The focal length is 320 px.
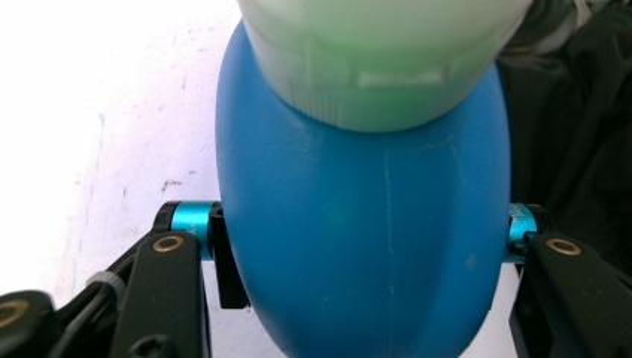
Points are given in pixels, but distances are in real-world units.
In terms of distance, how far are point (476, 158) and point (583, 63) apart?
10.73 inches

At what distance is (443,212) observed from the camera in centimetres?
6.7

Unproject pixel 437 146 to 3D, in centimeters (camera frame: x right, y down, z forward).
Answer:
(2.5, -0.7, 6.6)

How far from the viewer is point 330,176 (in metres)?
0.066

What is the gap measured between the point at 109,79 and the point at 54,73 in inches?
2.06

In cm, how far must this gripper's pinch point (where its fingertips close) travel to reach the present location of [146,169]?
19.8

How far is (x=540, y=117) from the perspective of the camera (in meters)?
0.263

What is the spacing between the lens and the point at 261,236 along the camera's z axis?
0.071 meters

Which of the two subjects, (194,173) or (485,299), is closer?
(485,299)

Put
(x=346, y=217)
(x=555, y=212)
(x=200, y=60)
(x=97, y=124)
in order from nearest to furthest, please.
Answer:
1. (x=346, y=217)
2. (x=555, y=212)
3. (x=97, y=124)
4. (x=200, y=60)

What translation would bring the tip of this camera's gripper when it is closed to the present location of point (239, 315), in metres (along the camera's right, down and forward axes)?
(-0.059, 0.081, 0.095)

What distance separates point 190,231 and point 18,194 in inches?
9.69

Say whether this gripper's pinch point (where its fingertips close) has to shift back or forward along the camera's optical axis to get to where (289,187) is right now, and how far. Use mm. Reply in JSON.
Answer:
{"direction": "back", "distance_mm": 46}

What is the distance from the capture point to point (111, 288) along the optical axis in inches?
2.78

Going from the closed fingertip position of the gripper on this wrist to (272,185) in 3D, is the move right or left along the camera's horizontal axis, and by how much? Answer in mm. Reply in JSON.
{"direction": "left", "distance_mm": 19}

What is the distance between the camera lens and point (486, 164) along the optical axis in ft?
0.227

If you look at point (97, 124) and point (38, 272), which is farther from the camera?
point (97, 124)

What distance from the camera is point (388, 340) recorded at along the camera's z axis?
7.0 cm

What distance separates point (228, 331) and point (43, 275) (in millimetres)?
135

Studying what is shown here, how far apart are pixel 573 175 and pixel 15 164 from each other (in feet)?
1.430

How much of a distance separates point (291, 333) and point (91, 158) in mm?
256

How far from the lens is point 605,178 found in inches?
9.56

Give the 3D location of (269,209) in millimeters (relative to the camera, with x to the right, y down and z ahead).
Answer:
(-10, 7, 69)

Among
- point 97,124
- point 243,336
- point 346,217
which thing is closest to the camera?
point 346,217

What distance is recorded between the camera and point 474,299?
0.071 metres

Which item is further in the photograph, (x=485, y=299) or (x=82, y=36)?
(x=82, y=36)

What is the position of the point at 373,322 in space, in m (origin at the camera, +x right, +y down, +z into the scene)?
(0.012, 0.031, 0.069)
